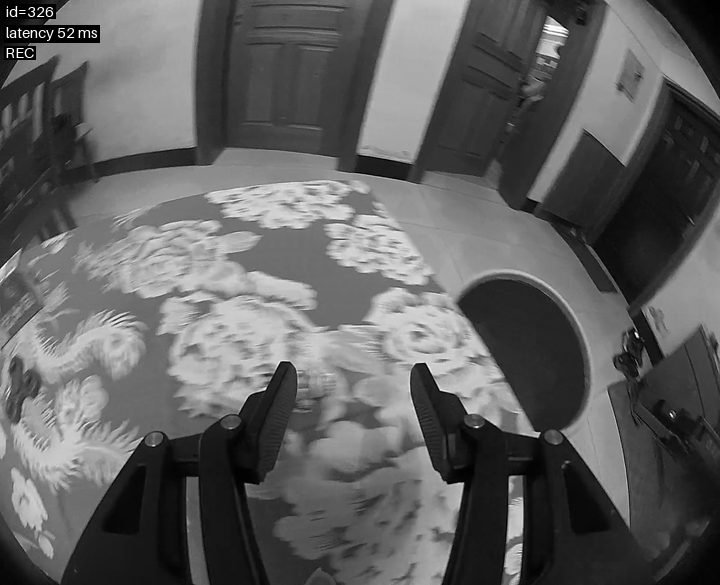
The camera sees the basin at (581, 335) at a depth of 29.6 centimetres.
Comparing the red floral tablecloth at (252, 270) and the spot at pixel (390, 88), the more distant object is the spot at pixel (390, 88).
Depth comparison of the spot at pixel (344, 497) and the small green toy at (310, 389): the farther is the small green toy at (310, 389).
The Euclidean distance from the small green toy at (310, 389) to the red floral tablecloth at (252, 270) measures 12.3 centimetres.
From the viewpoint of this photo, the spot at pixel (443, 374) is 20.9 centimetres away.
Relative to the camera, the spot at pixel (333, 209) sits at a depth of 32.2 centimetres.
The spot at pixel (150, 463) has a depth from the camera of 5.2 centimetres.
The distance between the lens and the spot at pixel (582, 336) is 29.5 centimetres.
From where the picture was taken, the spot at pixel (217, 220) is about 27.4 centimetres away.
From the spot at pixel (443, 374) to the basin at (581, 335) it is 26.7 centimetres.
